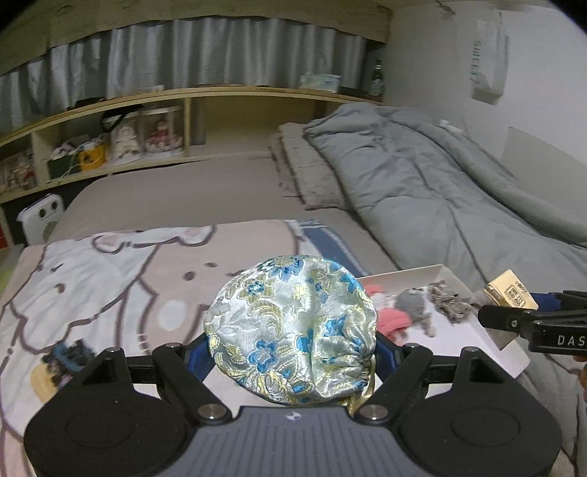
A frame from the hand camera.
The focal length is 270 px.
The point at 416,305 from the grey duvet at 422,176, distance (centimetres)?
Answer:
~44.0 cm
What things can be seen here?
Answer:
Grippers, floral item, white container, bed, grey duvet, shelf, curtain
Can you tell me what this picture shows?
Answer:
A black gripper holds a shiny floral-patterned item over a bed, with a white open container of soft items, a heaped grey duvet and a wooden shelf beyond.
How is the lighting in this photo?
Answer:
Bright and fairly even
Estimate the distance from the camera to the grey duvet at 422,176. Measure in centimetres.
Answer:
~67.0 cm
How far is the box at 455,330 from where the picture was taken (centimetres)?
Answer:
~41.5 cm
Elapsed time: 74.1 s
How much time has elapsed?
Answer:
The elapsed time is 74.1 s.
